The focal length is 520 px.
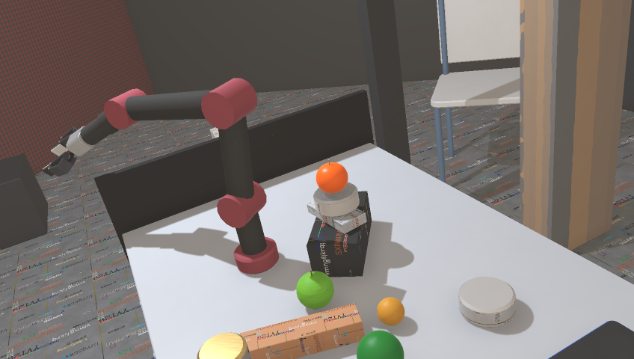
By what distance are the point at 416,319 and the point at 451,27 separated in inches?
77.53

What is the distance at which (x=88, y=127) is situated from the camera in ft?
3.70

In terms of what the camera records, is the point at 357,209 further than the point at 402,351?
Yes

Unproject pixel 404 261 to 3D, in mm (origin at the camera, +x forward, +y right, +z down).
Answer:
(964, 163, 152)

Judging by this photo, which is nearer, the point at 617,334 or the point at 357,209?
the point at 617,334

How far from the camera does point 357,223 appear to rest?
3.140 ft

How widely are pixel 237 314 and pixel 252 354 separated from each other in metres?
0.14

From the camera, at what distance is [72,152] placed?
3.803 feet

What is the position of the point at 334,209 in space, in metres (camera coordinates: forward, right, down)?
(0.953, 0.032, 0.056)

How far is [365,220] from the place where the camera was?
0.97 metres

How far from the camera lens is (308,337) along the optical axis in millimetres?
783

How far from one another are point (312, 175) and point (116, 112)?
50.9cm

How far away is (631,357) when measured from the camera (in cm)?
68.3

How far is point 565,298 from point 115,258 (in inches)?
84.69

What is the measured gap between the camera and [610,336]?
71.8 cm

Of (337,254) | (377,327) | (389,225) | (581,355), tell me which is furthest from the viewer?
(389,225)

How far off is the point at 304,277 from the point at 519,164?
6.615ft

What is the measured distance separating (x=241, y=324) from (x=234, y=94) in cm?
38.9

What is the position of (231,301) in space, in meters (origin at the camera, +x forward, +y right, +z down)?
(0.948, -0.157, 0.224)

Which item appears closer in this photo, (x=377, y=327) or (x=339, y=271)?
(x=377, y=327)

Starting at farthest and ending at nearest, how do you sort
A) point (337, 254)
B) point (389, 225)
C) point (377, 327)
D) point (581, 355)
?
point (389, 225) > point (337, 254) > point (377, 327) > point (581, 355)

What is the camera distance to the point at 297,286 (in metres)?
0.88

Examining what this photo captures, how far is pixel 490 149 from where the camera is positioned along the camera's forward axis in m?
2.79
